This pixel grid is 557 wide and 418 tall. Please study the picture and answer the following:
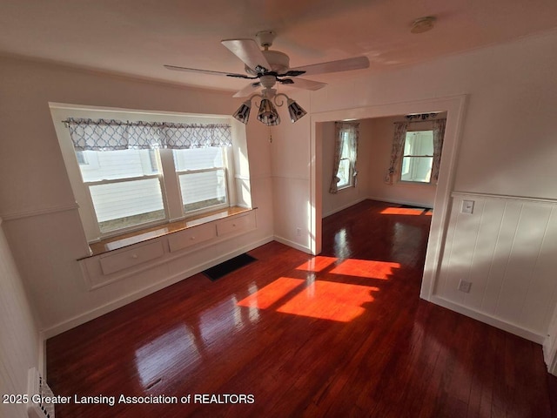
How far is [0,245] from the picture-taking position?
165 centimetres

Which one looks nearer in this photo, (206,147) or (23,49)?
(23,49)

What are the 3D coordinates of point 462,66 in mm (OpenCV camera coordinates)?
(1524, -1178, 1927)

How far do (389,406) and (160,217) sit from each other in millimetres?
3119

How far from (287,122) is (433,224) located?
2.27 metres

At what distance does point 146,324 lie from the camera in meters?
2.37

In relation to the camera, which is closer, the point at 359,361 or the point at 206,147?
the point at 359,361

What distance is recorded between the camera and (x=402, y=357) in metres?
1.90

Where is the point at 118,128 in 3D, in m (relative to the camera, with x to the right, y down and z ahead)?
(-1.78, -0.90, 2.59)

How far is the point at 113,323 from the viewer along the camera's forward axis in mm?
2387

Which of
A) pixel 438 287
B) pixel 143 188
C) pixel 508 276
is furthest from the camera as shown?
pixel 143 188

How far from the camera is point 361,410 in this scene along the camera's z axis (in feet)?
5.06

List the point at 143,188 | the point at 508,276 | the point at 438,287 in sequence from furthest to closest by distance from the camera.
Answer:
the point at 143,188 → the point at 438,287 → the point at 508,276

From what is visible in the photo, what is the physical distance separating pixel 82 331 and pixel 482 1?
3.89 metres

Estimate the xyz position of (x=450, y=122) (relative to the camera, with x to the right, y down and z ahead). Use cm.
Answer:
(153, -77, 207)

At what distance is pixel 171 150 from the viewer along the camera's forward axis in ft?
10.2

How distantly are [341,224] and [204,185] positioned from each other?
114 inches

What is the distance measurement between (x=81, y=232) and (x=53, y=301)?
0.69m

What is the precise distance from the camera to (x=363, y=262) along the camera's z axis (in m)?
3.37

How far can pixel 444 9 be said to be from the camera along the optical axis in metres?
1.24

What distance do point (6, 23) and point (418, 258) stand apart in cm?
451

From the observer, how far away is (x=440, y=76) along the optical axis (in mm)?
2043

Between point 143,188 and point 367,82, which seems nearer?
point 367,82
